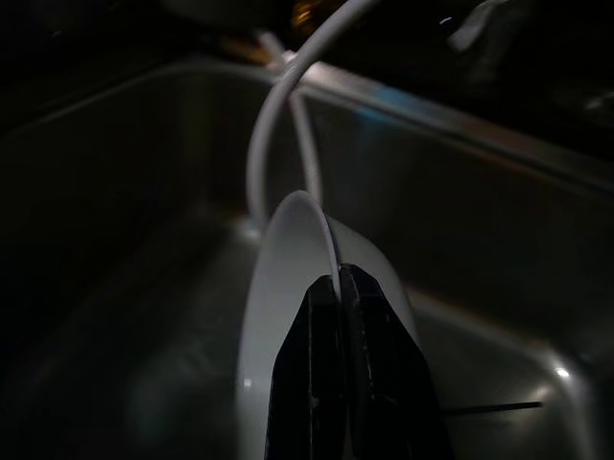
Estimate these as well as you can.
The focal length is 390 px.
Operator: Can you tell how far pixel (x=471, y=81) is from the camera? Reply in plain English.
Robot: Looking through the camera, pixel (x=471, y=81) is about 33.2 centimeters away.
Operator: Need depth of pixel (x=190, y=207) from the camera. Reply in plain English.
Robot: Measured from the camera, pixel (x=190, y=207) is 40.7 centimeters away.
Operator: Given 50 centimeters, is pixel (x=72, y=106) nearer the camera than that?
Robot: Yes.
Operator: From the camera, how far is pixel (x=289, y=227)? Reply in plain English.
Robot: Measured from the camera, pixel (x=289, y=227) is 19.3 centimeters away.
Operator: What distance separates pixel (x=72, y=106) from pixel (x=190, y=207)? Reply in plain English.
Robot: Going straight from pixel (x=72, y=106) to pixel (x=190, y=207) covers 16.6 centimeters.
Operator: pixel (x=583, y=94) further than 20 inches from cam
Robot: No.
